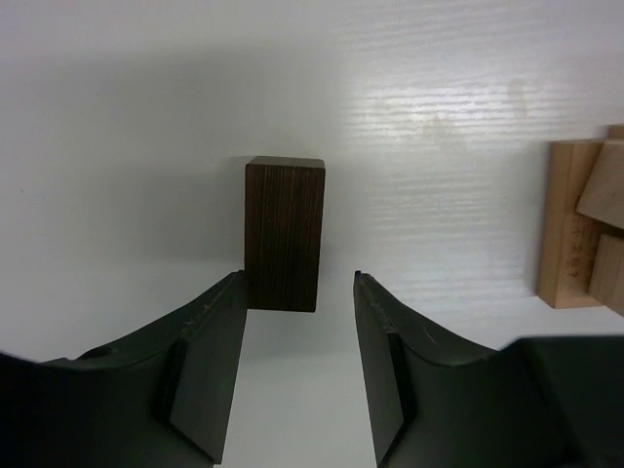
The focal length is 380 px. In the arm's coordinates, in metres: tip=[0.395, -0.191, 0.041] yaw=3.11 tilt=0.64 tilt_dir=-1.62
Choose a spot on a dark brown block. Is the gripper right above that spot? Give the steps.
Dark brown block: pixel (283, 220)
Spot straight below the gripper: (298, 282)
Error right in the picture: about -0.005 m
Error up in the picture: about 0.026 m
Picture right, in the arm's axes = (cos(yaw), sin(yaw)) = (cos(3.11), sin(3.11)) = (-1.000, 0.032)
Picture up, in the arm's axes = (-sin(yaw), cos(yaw)) = (-0.032, -1.000)
Move = error right * picture right + error up * picture up = -0.005 * (-1.000, 0.032) + 0.026 * (-0.032, -1.000) = (0.004, -0.026) m
Target = tip + move = (0.395, -0.191) + (0.004, -0.026) = (0.399, -0.217) m
Distance to move = sqrt(0.004^2 + (-0.026)^2) = 0.026 m
Lined up (within 0.02 m)? 0.026 >= 0.02, so no
